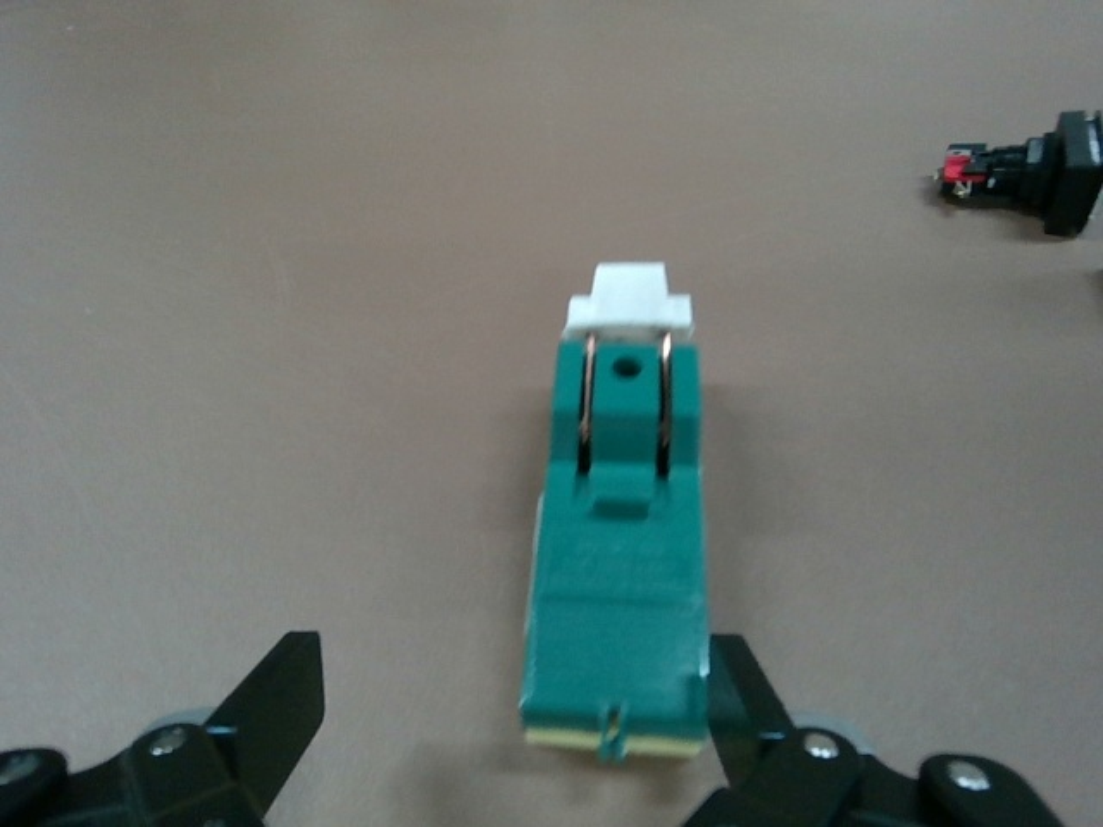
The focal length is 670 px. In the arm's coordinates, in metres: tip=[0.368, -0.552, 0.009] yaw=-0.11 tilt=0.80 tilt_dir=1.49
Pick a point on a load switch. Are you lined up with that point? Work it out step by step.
Load switch: pixel (624, 569)
Where the gripper would land, going straight down: (521, 696)
Gap right in the image ~ 0.029 m
Gap up in the image ~ 0.020 m
Image right, in the arm's axes = (cos(yaw), sin(yaw)) = (cos(-0.11), sin(-0.11)) = (0.994, -0.110)
Image up, in the arm's axes = (-sin(yaw), cos(yaw)) = (0.110, 0.994)
Move = gap right * image right + gap up * image up = 0.029 * (0.994, -0.110) + 0.020 * (0.110, 0.994) = (0.031, 0.017) m
Target = tip + move = (0.368, -0.552) + (0.031, 0.017) = (0.399, -0.535) m
Length of the move = sqrt(0.031**2 + 0.017**2) = 0.035 m
Lined up (within 0.02 m)? 0.035 >= 0.02, so no
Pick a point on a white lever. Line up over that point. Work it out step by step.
White lever: pixel (631, 302)
Where the gripper would land, going straight down: (521, 696)
Gap right in the image ~ 0.036 m
Gap up in the image ~ 0.101 m
Image right, in the arm's axes = (cos(yaw), sin(yaw)) = (cos(-0.11), sin(-0.11)) = (0.994, -0.110)
Image up, in the arm's axes = (-sin(yaw), cos(yaw)) = (0.110, 0.994)
Move = gap right * image right + gap up * image up = 0.036 * (0.994, -0.110) + 0.101 * (0.110, 0.994) = (0.047, 0.096) m
Target = tip + move = (0.368, -0.552) + (0.047, 0.096) = (0.415, -0.456) m
Length of the move = sqrt(0.047**2 + 0.096**2) = 0.107 m
Lined up before moving (within 0.02 m)? 0.107 >= 0.02, so no
